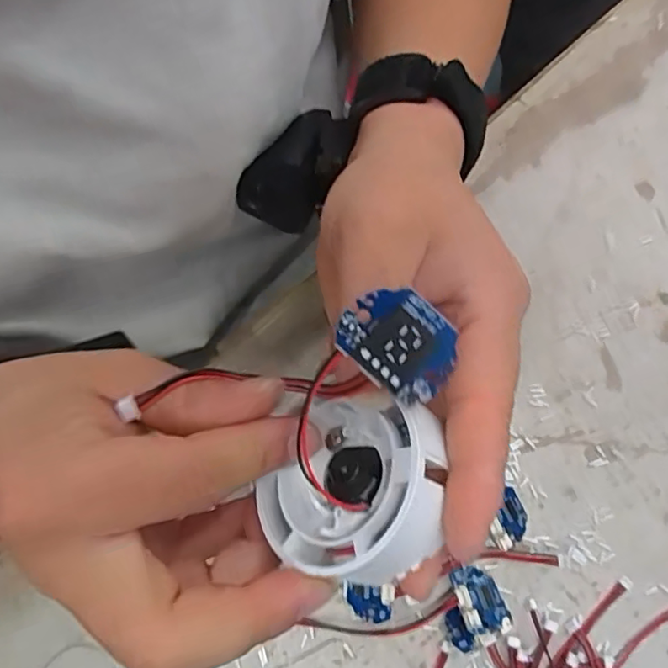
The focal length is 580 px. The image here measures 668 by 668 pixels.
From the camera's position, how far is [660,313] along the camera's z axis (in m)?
0.303

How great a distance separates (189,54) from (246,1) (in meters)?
0.026

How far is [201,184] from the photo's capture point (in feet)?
0.711

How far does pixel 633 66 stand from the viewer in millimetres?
336

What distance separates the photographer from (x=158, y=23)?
184 mm

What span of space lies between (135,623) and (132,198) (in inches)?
5.67

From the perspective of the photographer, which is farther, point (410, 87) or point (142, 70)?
point (410, 87)

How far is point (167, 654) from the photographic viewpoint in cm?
12.4

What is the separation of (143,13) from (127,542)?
157 mm

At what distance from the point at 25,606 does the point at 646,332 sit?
329 mm

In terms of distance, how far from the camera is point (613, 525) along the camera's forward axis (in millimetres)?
276

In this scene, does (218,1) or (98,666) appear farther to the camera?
(98,666)

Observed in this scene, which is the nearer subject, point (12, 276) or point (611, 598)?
point (12, 276)

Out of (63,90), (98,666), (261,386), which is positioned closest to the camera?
(261,386)

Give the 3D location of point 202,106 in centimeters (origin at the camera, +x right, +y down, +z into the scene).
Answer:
(-4.6, -7.9, 20.0)

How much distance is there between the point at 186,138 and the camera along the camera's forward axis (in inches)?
7.97

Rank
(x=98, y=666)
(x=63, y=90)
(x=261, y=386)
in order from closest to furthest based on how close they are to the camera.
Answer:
1. (x=261, y=386)
2. (x=63, y=90)
3. (x=98, y=666)

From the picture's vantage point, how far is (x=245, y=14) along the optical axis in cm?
19.3

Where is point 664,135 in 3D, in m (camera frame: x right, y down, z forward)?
(0.188, -0.113, 0.328)

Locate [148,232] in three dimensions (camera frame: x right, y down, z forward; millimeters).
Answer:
(-72, -39, 223)

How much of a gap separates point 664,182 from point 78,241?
11.89 inches

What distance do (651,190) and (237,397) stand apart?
10.95 inches

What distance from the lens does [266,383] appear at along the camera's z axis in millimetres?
153
